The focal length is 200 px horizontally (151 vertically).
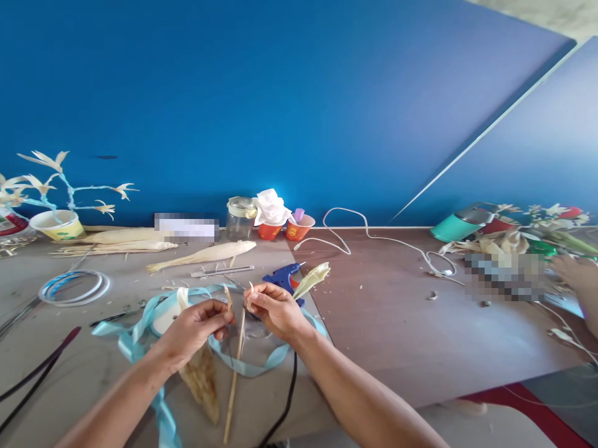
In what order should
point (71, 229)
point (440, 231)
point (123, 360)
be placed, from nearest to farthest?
point (123, 360)
point (71, 229)
point (440, 231)

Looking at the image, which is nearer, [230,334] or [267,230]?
[230,334]

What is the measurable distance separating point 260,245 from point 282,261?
8.5 cm

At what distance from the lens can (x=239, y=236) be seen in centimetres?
51.4

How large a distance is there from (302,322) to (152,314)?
24.8 centimetres

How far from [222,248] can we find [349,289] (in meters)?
0.32

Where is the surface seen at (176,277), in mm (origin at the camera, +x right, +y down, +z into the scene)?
(-259, 152, 379)

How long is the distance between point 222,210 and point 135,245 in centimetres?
23.7

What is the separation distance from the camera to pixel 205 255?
42.5 centimetres

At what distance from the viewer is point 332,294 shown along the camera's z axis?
45.7 cm

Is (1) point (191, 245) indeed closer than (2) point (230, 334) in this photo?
No

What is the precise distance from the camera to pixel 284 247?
54.7 centimetres

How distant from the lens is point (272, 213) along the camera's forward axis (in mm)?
472

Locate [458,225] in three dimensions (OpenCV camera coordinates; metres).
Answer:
(0.498, 0.005, 0.746)

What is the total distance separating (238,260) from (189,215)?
0.21 m

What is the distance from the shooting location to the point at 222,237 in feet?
1.74

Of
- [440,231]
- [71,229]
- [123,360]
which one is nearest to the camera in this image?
[123,360]

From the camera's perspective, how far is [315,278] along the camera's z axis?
1.499 ft

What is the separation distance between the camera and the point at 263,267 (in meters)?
0.47

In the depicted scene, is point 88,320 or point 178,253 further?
point 178,253

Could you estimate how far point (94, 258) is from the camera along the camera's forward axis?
0.36m

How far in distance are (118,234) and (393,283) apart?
684 mm

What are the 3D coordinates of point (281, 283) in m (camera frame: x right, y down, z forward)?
(-0.038, 0.168, 0.422)
